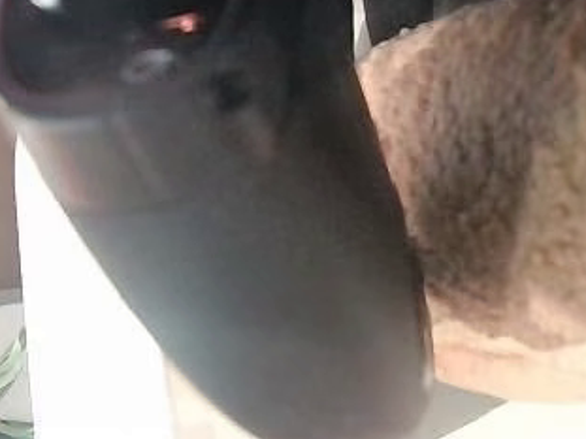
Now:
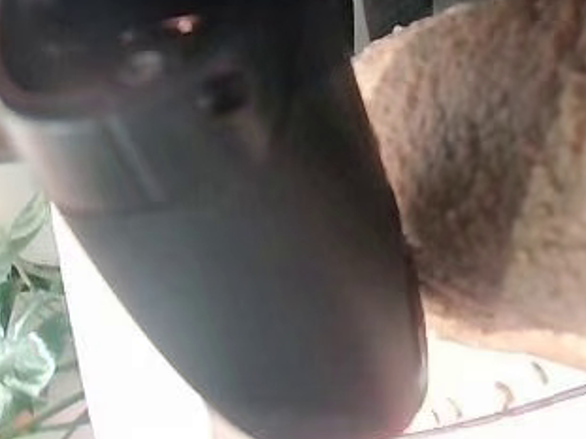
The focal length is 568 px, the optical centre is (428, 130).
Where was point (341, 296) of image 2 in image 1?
on the gripper
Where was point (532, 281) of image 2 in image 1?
moved
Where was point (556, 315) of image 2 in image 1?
moved
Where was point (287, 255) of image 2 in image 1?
on the gripper
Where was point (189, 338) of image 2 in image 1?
on the gripper
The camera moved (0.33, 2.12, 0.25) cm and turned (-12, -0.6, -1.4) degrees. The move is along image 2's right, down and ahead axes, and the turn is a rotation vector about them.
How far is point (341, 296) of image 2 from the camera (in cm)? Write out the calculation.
Same point in image 1: it moves with the camera, so can't triangulate
Estimated depth ~ 6.5 cm
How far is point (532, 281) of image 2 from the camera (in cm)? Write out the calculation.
Same point in image 1: it moved, so can't triangulate
Estimated depth ~ 7.4 cm
